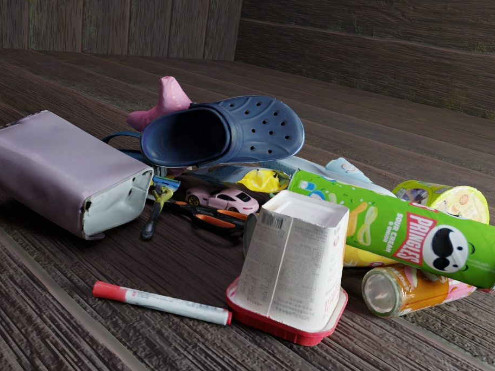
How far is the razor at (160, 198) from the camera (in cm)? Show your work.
Edge pixels: (174, 176), (141, 238)
True size parallel to the image plane: about 10.1 cm
Apparent size = sqrt((174 - 141)^2 + (238 - 176)^2) = 70 px
Focal length: about 500 px
Distance = focal length * true size / apparent size = 500 * 10.1 / 70 = 72.1 cm
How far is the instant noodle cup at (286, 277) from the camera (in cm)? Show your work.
Edge pixels: (325, 201), (273, 335)
True size parallel to the image plane: about 15.0 cm
Apparent size = sqrt((325 - 273)^2 + (335 - 201)^2) = 144 px
Distance = focal length * true size / apparent size = 500 * 15.0 / 144 = 52.1 cm
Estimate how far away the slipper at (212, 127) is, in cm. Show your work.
Edge pixels: (140, 139), (302, 124)
True size parallel to the image plane: about 24.4 cm
Apparent size = sqrt((302 - 140)^2 + (139 - 124)^2) = 163 px
Distance = focal length * true size / apparent size = 500 * 24.4 / 163 = 74.8 cm
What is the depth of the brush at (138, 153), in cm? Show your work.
Edge pixels: (104, 137), (165, 176)
True size parallel to the image plane: about 12.1 cm
Apparent size = sqrt((165 - 104)^2 + (176 - 137)^2) = 72 px
Distance = focal length * true size / apparent size = 500 * 12.1 / 72 = 84.0 cm
